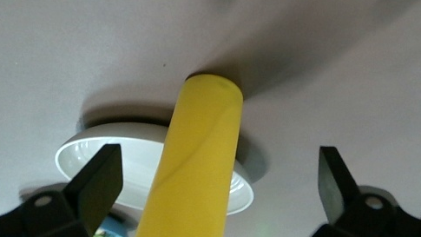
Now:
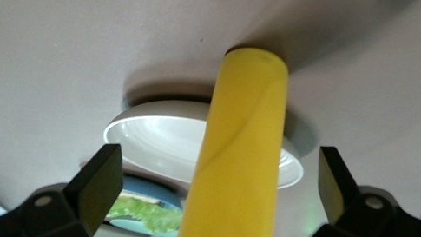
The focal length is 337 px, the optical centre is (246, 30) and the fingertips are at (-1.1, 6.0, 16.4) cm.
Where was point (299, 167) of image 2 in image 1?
[250, 193]
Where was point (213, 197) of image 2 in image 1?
[170, 211]
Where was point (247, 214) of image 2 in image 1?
[200, 227]
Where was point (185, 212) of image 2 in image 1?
[141, 227]
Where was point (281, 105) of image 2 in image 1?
[235, 129]
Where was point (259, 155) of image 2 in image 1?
[214, 173]
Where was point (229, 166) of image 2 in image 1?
[185, 182]
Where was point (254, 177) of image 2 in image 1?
[208, 193]
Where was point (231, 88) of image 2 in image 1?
[190, 110]
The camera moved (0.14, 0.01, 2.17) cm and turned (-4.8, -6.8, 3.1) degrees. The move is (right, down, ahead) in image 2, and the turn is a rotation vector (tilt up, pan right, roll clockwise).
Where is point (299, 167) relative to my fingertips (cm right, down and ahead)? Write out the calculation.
Match in image 1: (250, 193)
Lens distortion: small
With the camera's turn undone = (250, 193) rotated by (4.8, 6.8, -3.1) degrees = (297, 159)
Shift in y = 159 − 167 = -8 px, too small to triangulate
Depth ≈ 31.3 cm
Right of the camera = (x − centre x) × depth ÷ focal length = (299 − 246) × 31.3 ÷ 337 = 4.9 cm
Down from the camera = (y − centre y) × depth ÷ focal length = (167 − 30) × 31.3 ÷ 337 = 12.7 cm
From the fingertips = (right, down, depth) − fingertips = (4.9, 12.7, 31.3) − (-1.1, 6.0, 16.4) = (6.0, 6.7, 14.9) cm
Between the fingers? no
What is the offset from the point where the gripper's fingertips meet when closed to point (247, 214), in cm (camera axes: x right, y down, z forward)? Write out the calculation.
Match in image 1: (200, 227)
Lens distortion: small
With the camera's turn undone = (200, 227) rotated by (4.8, 6.8, -3.1) degrees = (251, 191)
Shift in y = 191 − 214 = -23 px
Pixels from centre = 191 − 30 = 161 px
Depth = (focal length × move down − pixels from centre × move ahead) ÷ shift = (337 × 0.01 − 161 × 2.17) ÷ (-23) = (3.37 − 349.37) ÷ (-23) = -346 ÷ (-23) = 15.0 cm
Right of the camera = (x − centre x) × depth ÷ focal length = (247 − 246) × 15.0 ÷ 337 = 0.0 cm
Down from the camera = (y − centre y) × depth ÷ focal length = (214 − 30) × 15.0 ÷ 337 = 8.2 cm
From the fingertips = (right, down, depth) − fingertips = (0.0, 8.2, 15.0) − (-1.1, 6.0, 16.4) = (1.1, 2.2, -1.4) cm
Between the fingers? no
